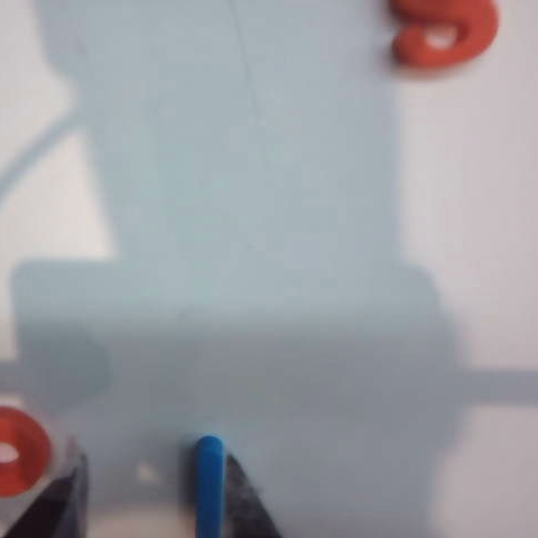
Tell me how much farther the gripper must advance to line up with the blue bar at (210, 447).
0.029 meters
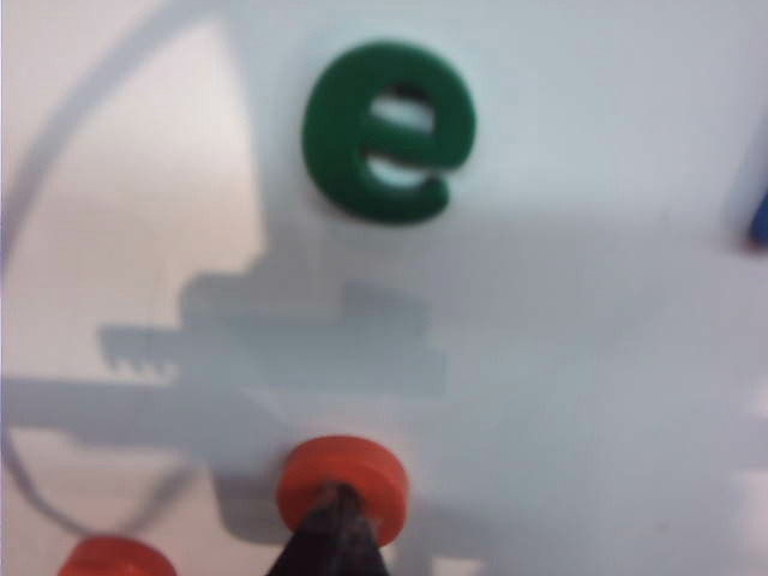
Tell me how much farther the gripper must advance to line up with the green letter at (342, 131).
0.016 meters
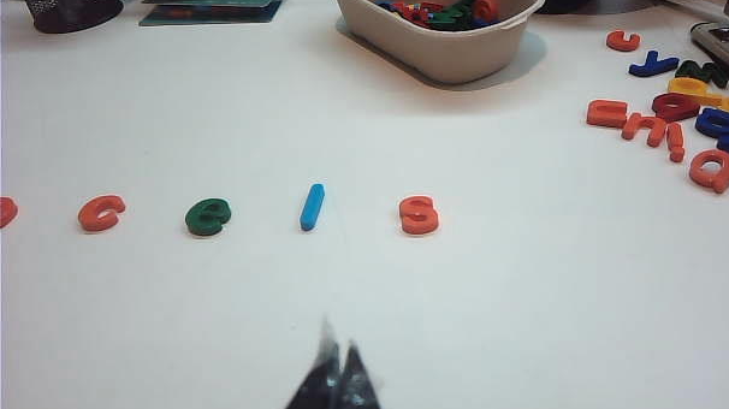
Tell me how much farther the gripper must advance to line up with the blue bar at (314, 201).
0.177 meters
